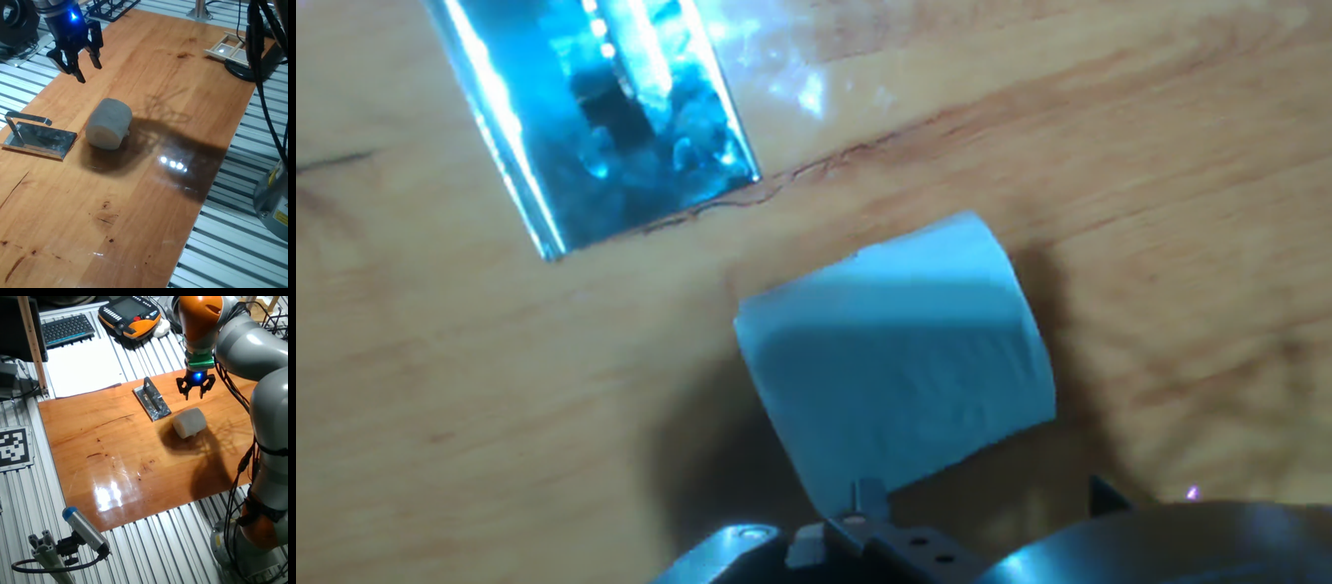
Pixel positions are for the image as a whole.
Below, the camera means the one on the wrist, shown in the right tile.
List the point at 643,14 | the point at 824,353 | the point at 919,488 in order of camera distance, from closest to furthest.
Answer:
the point at 824,353 → the point at 643,14 → the point at 919,488

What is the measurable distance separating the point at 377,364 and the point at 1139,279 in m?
0.357

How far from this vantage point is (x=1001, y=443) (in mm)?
441

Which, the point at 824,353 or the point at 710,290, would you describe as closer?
the point at 824,353

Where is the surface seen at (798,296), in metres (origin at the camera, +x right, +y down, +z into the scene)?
(-0.006, 0.002, 0.350)

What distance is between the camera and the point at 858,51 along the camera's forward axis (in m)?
0.405

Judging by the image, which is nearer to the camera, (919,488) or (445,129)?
(445,129)

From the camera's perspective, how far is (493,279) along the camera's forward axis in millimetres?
406

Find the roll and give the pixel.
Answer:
(902,361)

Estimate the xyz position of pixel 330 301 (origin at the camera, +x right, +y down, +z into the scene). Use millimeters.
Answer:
(-212, 4, 402)

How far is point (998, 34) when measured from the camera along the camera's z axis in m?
0.410

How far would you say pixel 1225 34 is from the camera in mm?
419

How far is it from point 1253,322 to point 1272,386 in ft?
0.117

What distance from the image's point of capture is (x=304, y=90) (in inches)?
15.25

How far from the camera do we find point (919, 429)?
0.342 m

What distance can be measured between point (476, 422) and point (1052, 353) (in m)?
0.274

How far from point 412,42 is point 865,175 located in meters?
0.201

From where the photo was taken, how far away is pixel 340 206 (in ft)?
1.298
